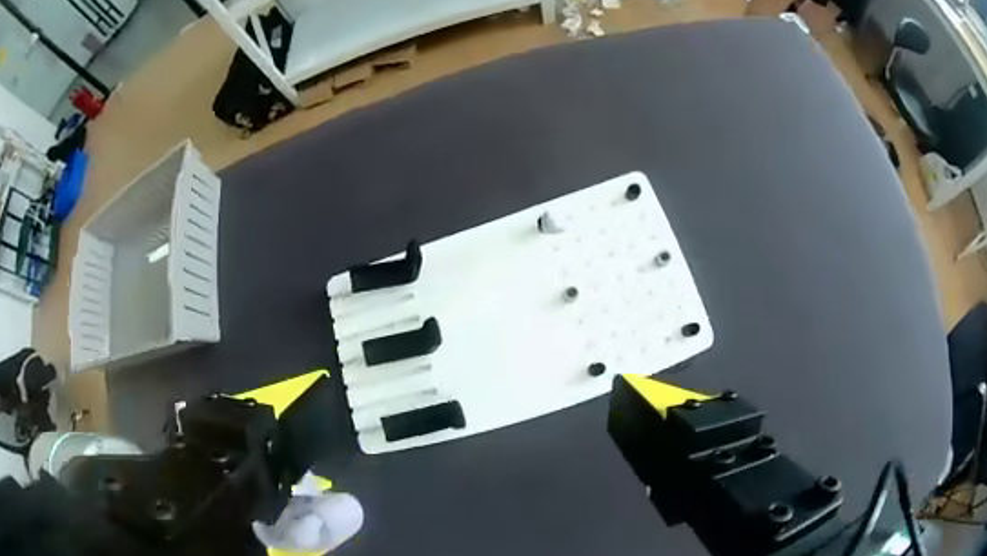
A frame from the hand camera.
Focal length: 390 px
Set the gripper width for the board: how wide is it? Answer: 0.161 m
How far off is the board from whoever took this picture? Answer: 0.295 m
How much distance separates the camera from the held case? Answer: 0.117 m
